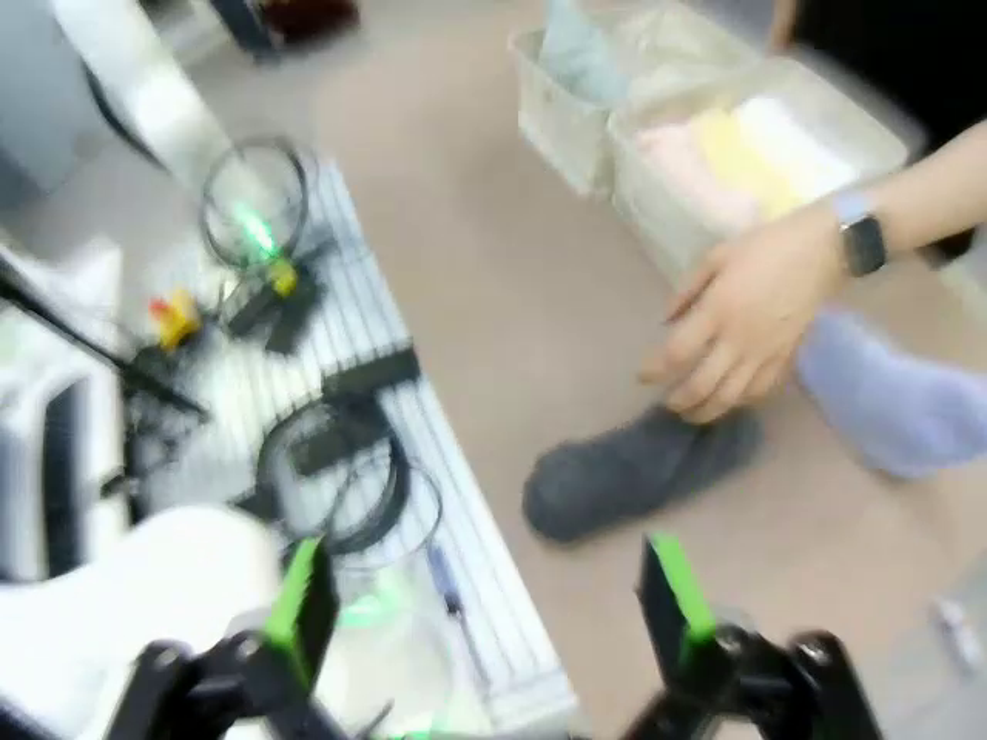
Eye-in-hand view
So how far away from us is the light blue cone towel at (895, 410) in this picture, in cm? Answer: roughly 36.7 cm
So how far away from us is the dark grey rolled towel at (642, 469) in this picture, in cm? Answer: roughly 43.0 cm
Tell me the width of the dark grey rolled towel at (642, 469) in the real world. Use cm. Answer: roughly 7.7 cm
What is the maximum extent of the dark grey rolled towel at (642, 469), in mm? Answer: roughly 212 mm
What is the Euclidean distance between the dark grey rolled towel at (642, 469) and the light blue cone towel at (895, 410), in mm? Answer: roughly 218 mm
